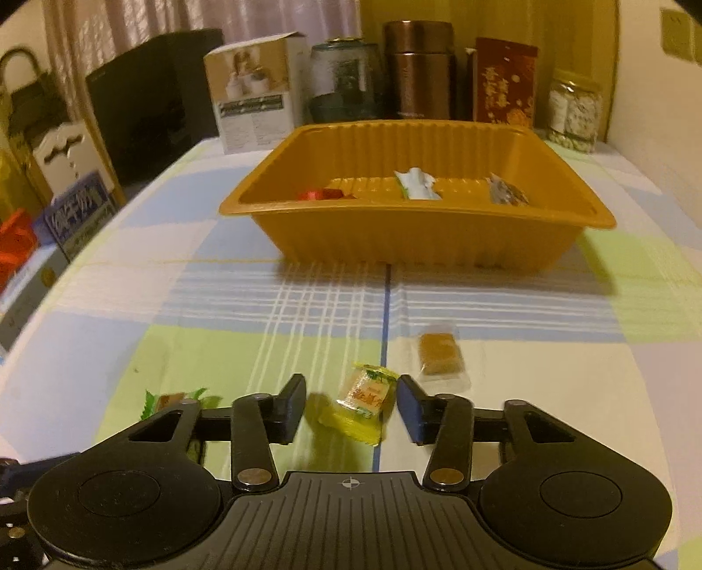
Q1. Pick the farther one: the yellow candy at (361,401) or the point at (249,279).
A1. That would be the point at (249,279).

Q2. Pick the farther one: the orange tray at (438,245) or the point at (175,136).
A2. That would be the point at (175,136).

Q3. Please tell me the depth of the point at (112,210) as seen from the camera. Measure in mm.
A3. The depth is 704 mm.

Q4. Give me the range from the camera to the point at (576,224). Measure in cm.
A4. About 16.2 cm.

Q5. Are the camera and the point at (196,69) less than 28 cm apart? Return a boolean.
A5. False

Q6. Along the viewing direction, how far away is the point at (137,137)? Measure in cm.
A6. Looks like 63.4 cm.

